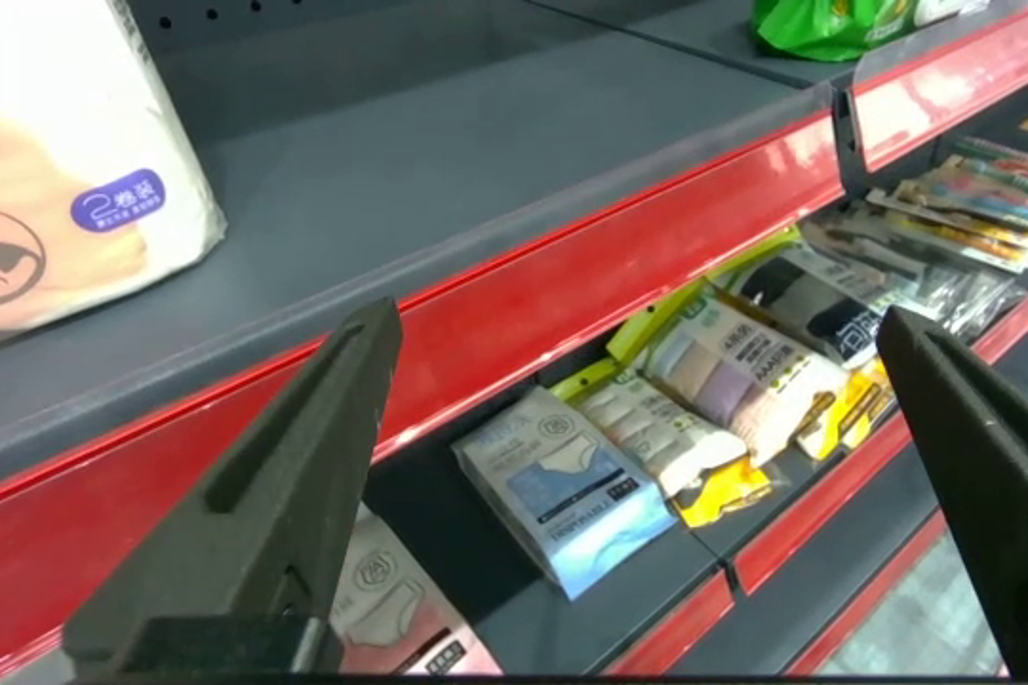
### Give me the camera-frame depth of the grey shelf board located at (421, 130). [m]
0.275

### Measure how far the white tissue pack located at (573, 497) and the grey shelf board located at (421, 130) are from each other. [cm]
37.4

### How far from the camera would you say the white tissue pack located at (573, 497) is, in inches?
22.3

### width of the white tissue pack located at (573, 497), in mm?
125

